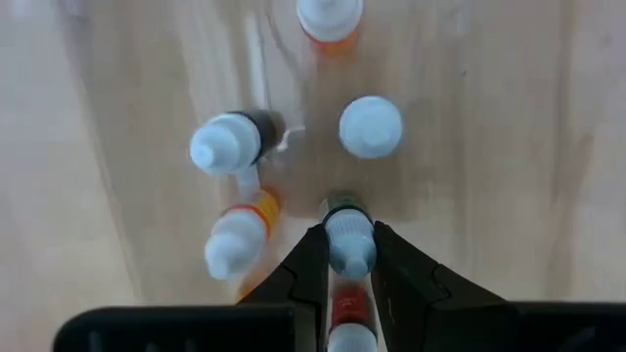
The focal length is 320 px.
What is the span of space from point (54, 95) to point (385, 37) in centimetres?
12.8

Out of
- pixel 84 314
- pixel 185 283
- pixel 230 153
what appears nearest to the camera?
pixel 84 314

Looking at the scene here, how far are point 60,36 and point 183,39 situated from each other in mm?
47

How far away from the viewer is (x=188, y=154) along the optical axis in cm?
12.4

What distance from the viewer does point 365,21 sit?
107mm

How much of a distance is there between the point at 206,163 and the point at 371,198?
65 mm

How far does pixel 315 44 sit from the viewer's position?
110mm

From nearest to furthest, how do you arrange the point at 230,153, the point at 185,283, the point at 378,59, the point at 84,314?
the point at 84,314
the point at 230,153
the point at 378,59
the point at 185,283

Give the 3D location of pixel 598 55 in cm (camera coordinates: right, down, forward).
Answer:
(9.4, -4.1, 10.5)

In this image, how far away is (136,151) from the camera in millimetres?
125

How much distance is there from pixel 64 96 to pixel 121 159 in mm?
32

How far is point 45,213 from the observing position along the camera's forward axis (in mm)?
136

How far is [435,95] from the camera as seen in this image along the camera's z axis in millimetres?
111

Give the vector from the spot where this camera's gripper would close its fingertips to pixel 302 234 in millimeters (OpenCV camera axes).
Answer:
(-15, 3, 19)

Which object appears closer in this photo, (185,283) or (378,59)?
(378,59)

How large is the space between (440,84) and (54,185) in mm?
160

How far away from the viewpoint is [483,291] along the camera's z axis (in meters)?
0.062

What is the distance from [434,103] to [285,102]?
54 mm

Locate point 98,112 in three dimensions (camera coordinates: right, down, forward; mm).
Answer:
(-85, -26, 122)

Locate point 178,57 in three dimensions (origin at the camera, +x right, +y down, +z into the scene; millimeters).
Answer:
(-50, -44, 114)

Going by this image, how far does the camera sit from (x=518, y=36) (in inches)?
4.12

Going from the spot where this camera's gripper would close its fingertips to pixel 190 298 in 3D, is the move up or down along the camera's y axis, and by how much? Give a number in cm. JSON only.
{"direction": "down", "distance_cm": 3.5}

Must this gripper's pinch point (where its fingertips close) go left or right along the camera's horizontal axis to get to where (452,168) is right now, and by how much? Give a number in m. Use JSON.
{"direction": "right", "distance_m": 0.041}

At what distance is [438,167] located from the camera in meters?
0.118

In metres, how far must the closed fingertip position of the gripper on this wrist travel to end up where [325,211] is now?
0.011

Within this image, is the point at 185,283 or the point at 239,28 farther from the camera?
the point at 185,283
